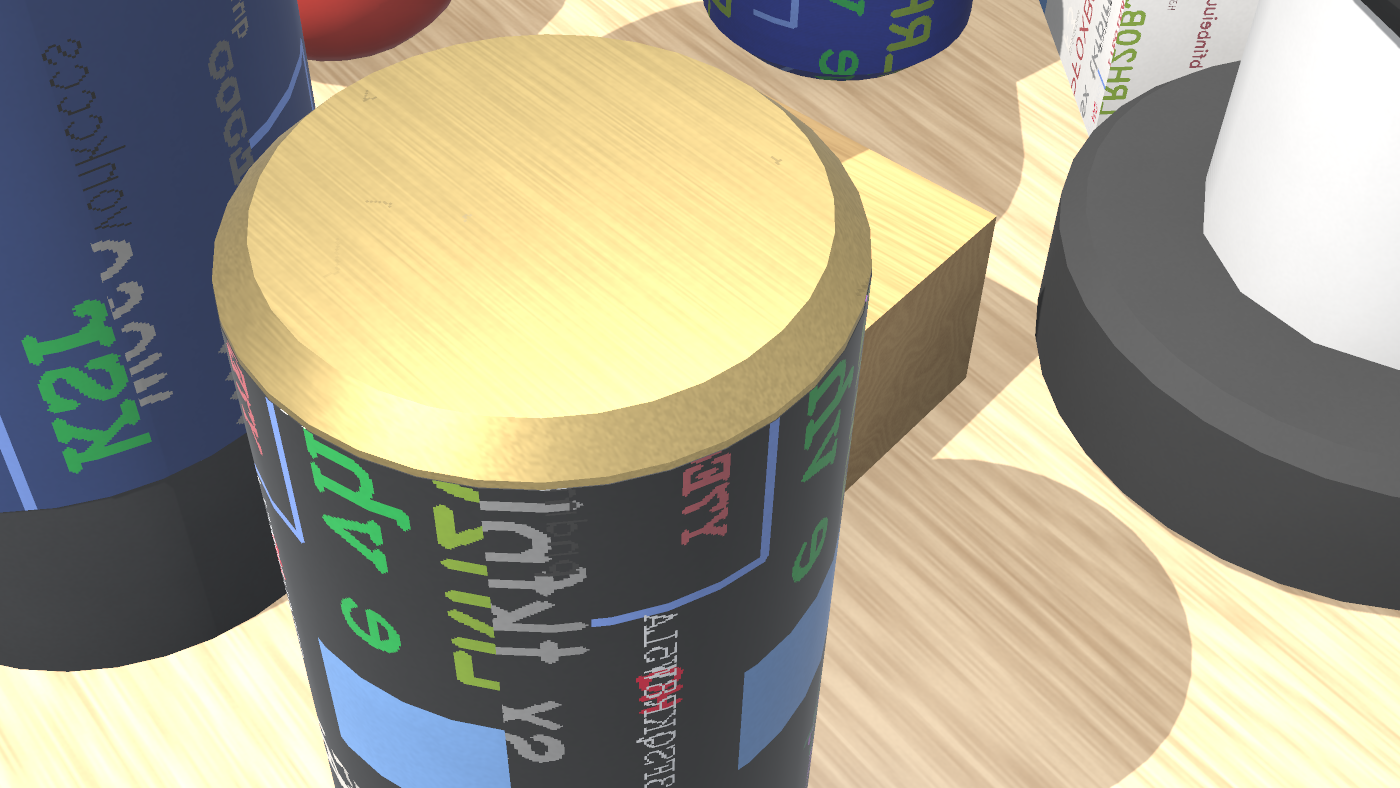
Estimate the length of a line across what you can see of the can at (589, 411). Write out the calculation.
Real span ≈ 6.1 cm
Edge pixels: (241, 411), (854, 411)
Apparent span = 854 - 241 = 613 px
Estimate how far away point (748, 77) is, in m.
0.392
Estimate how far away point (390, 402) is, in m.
0.155
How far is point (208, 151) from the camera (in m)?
0.227
